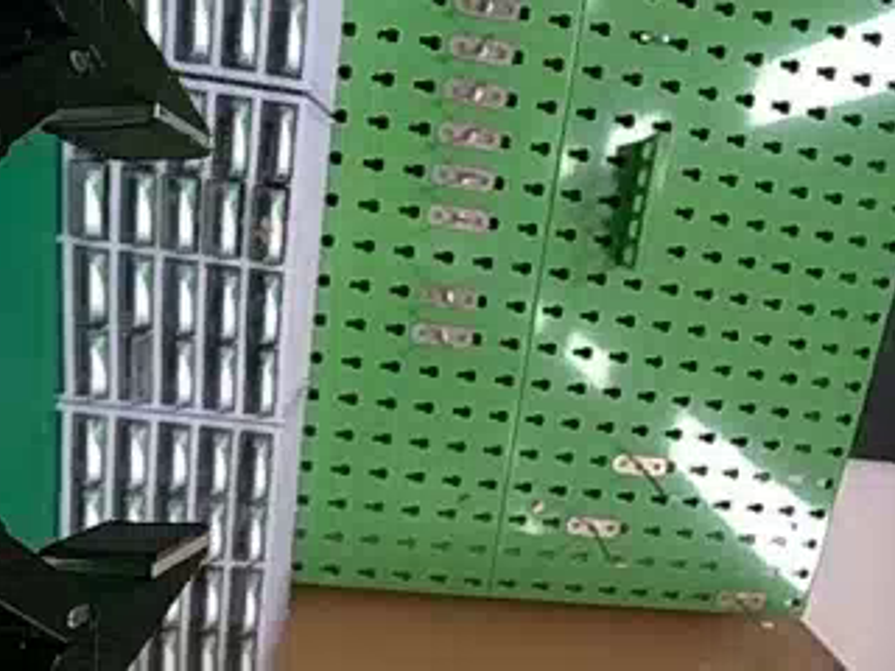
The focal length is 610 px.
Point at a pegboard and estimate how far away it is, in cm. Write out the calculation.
Location: (585, 454)
Edge pixels: (326, 270), (883, 311)
Span in pixels = √((883 − 326)² + (311 − 270)²) = 559 px
Real span ≈ 75.5 cm
Depth = focal length × real span ÷ span in pixels = 610 × 75.5 ÷ 559 = 82.4 cm
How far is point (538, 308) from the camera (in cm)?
78.7
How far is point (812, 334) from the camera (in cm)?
82.7
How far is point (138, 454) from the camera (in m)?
0.619
